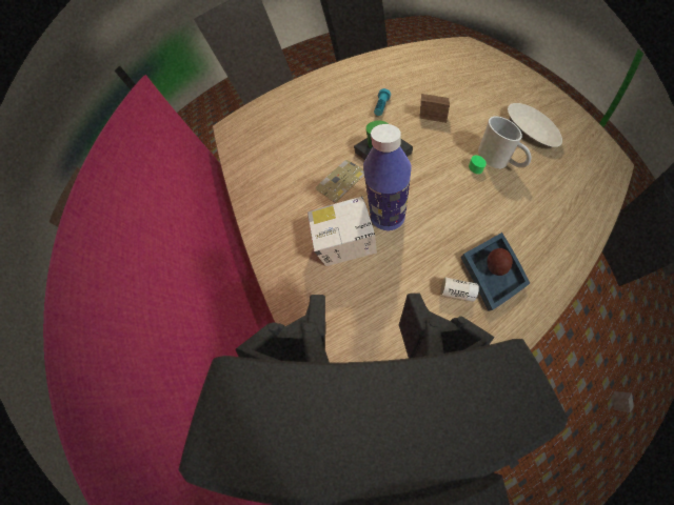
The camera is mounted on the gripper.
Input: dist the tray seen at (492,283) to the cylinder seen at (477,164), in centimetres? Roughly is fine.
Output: ~21 cm
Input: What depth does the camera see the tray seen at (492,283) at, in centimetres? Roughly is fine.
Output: About 28 cm.
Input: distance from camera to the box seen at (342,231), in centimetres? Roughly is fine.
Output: It's roughly 29 cm from the lens.
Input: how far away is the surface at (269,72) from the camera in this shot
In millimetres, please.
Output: 1420 mm, roughly.
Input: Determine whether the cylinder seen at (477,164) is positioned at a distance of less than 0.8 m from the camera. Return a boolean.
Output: true
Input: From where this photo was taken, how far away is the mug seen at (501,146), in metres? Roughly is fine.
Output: Depth: 0.30 m.
